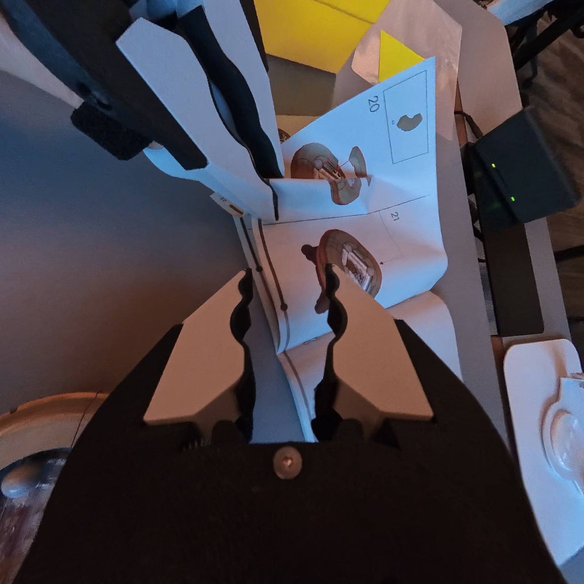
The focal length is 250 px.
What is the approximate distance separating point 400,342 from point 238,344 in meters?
0.056

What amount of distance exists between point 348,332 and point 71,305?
0.518 ft

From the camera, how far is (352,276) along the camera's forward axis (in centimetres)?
18.6

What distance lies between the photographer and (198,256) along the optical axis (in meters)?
0.173

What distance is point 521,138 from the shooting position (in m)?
0.286

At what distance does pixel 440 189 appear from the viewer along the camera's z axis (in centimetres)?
28.7

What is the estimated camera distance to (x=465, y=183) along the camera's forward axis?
1.048ft

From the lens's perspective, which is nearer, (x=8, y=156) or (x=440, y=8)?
(x=8, y=156)

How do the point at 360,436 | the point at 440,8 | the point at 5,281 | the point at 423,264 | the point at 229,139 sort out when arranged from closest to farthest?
the point at 360,436 → the point at 229,139 → the point at 5,281 → the point at 423,264 → the point at 440,8

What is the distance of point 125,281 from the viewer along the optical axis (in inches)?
6.07

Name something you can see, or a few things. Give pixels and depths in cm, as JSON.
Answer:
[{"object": "white moulded tray", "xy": [543, 426], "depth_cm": 27.9}, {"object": "booklet", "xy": [363, 196], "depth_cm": 20.7}, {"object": "yellow bin", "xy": [316, 31], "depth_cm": 20.7}]

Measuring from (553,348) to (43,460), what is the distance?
48.7 centimetres

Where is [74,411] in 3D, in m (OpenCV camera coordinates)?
(-0.086, 0.047, 0.097)

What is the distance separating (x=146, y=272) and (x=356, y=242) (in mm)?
155

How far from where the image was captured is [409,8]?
12.64 inches

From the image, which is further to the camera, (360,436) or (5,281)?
(5,281)

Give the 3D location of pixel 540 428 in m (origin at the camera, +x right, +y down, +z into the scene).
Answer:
(0.285, 0.157, 0.282)

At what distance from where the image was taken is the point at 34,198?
14.3cm
